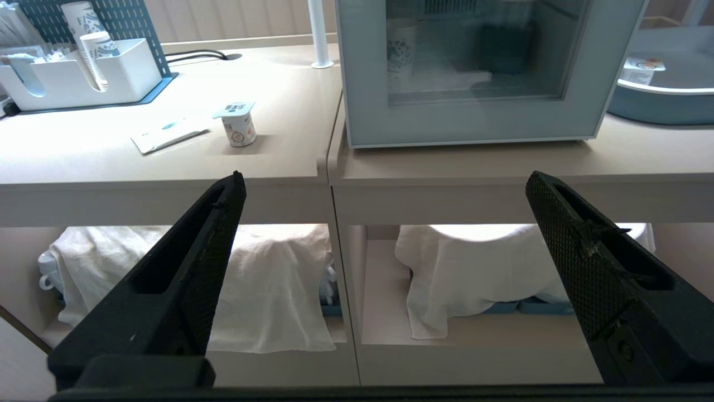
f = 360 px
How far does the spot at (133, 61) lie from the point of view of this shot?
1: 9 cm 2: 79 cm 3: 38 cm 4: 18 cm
2: 79 cm

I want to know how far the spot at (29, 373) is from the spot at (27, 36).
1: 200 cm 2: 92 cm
2: 92 cm

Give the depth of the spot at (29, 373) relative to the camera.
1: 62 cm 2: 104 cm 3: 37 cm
2: 104 cm

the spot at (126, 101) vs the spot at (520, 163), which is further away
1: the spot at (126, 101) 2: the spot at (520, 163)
1: the spot at (126, 101)

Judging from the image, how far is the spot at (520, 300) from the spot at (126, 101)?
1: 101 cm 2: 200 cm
1: 101 cm

